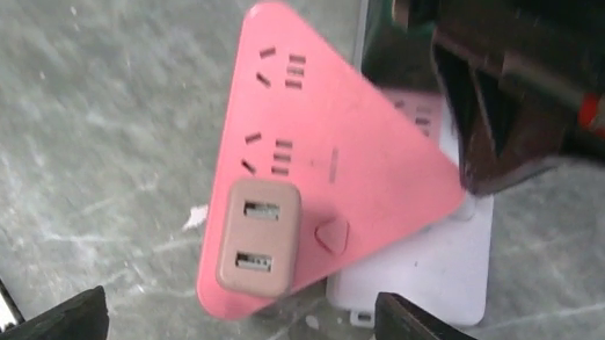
<question>If a horizontal line swept up the image from its bottom edge, which would it touch first, the pink triangular power strip or the beige-pink plug?
A: the pink triangular power strip
B: the beige-pink plug</question>
<answer>B</answer>
<question>Reading the picture as a north-up map, is the pink triangular power strip further south than the beige-pink plug?
A: no
B: yes</question>
<answer>A</answer>
